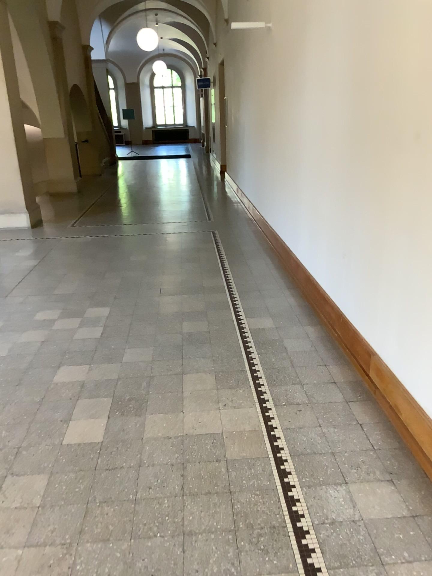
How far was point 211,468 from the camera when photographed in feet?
7.16

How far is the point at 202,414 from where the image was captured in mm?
2584

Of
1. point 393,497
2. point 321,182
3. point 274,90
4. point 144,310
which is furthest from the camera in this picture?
point 274,90

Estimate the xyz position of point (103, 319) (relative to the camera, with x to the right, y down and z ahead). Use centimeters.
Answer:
(-89, 30, 382)

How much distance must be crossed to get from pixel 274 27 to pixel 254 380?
371 cm

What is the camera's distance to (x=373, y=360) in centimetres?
266

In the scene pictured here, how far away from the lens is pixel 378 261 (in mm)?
2609

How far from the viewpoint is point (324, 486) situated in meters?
2.06

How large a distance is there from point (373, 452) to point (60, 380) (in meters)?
1.84

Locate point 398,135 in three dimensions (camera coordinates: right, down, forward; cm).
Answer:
(88, -70, 230)

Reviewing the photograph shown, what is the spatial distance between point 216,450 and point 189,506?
0.36 metres

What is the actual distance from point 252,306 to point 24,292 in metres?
2.14

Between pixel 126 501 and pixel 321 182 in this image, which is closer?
pixel 126 501

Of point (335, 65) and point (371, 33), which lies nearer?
point (371, 33)

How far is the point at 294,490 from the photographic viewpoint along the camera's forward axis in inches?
80.0

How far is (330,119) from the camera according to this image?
131 inches

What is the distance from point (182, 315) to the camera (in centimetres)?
387

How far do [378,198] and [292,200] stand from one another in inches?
79.0

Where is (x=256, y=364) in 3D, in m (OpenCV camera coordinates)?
(0.27, 0.53, 3.08)

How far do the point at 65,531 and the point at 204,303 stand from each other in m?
2.40

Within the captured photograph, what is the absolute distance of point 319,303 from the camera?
12.1 feet

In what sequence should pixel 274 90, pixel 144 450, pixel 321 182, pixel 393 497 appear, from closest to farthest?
pixel 393 497, pixel 144 450, pixel 321 182, pixel 274 90

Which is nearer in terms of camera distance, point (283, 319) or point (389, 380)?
point (389, 380)
